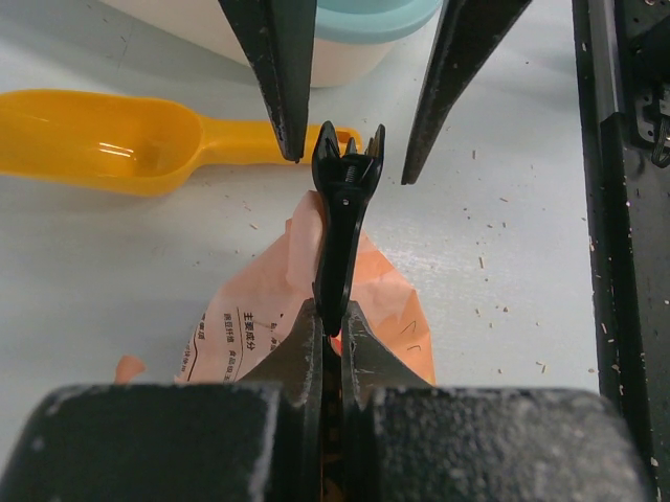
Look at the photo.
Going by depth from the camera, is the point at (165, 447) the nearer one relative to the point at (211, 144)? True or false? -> True
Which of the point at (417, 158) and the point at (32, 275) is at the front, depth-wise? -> The point at (417, 158)
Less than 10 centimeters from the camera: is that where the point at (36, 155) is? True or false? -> False
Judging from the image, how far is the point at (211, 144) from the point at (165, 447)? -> About 23.2 centimeters
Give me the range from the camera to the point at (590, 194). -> About 38.0 centimeters
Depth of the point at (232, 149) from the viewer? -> About 25.6 centimeters
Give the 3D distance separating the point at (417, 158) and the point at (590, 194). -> About 31.6 centimeters
